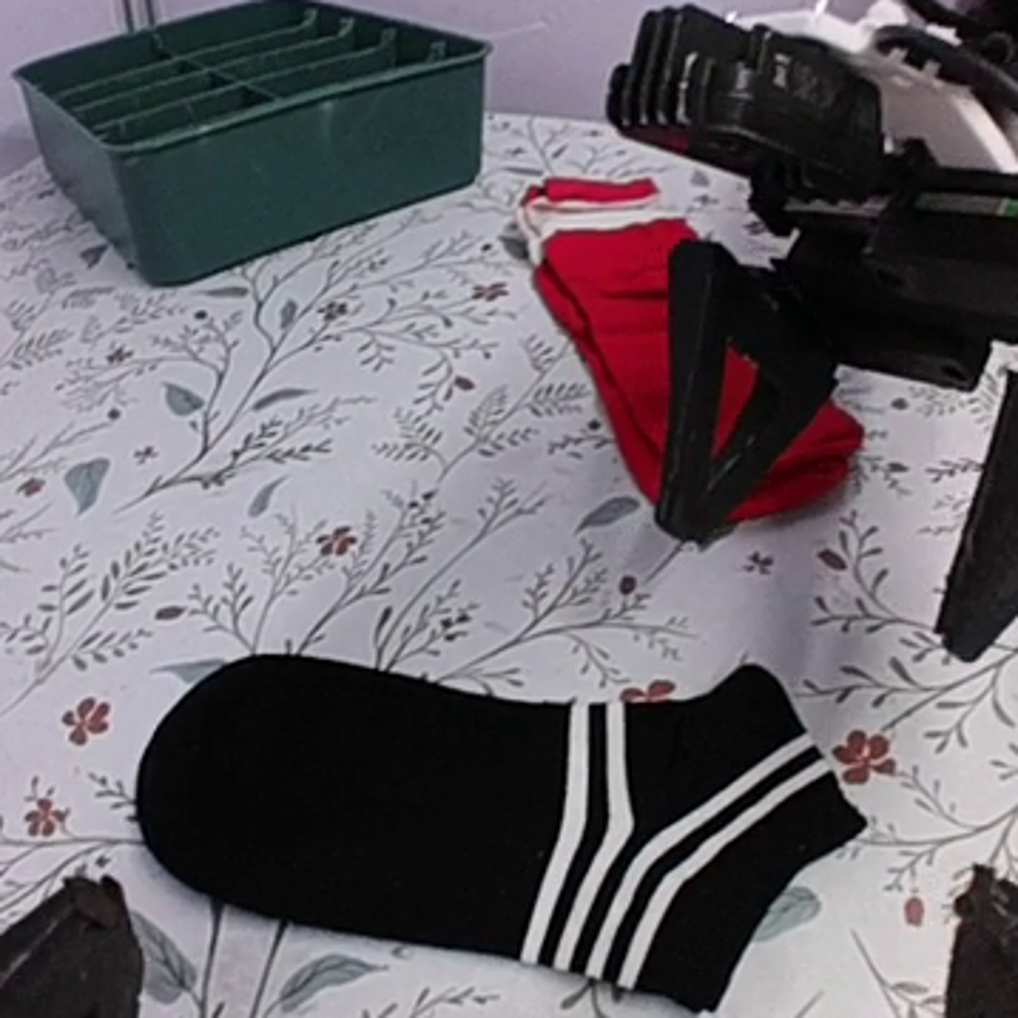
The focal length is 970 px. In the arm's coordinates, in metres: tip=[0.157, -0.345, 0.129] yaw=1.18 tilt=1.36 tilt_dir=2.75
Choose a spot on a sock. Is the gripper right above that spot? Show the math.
Sock: at (615, 843)
Spot straight below the gripper: below the image
Gap right in the image ≈ 0.018 m
Gap up in the image ≈ 0.081 m
Image right, in the arm's axes = (cos(yaw), sin(yaw)) = (cos(1.18), sin(1.18)) = (0.381, 0.925)
Image up, in the arm's axes = (-sin(yaw), cos(yaw)) = (-0.925, 0.381)
Move = gap right * image right + gap up * image up = 0.018 * (0.381, 0.925) + 0.081 * (-0.925, 0.381) = (-0.068, 0.048) m
Target = tip + move = (0.157, -0.345) + (-0.068, 0.048) = (0.089, -0.297) m
Distance to move = sqrt((-0.068)^2 + 0.048^2) = 0.083 m
Lined up (within 0.02 m)? 0.083 >= 0.02, so no
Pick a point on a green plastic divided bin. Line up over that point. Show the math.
Green plastic divided bin: at (217, 137)
Spot straight below the gripper: below the image
Gap right in the image ≈ -0.159 m
Gap up in the image ≈ 0.408 m
Image right, in the arm's axes = (cos(yaw), sin(yaw)) = (cos(1.18), sin(1.18)) = (0.381, 0.925)
Image up, in the arm's axes = (-sin(yaw), cos(yaw)) = (-0.925, 0.381)
Move = gap right * image right + gap up * image up = -0.159 * (0.381, 0.925) + 0.408 * (-0.925, 0.381) = (-0.438, 0.008) m
Target = tip + move = (0.157, -0.345) + (-0.438, 0.008) = (-0.281, -0.337) m
Distance to move = sqrt((-0.438)^2 + 0.008^2) = 0.438 m
Already lined up (within 0.02 m)? 0.438 >= 0.02, so no
